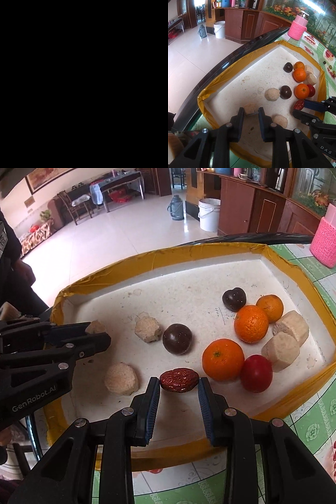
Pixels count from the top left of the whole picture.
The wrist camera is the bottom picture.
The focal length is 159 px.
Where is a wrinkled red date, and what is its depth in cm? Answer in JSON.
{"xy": [178, 380], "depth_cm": 11.6}
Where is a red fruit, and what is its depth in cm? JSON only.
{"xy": [256, 376], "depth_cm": 11.1}
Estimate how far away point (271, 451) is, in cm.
4.9
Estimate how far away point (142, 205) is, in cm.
205.2
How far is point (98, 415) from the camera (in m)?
0.126
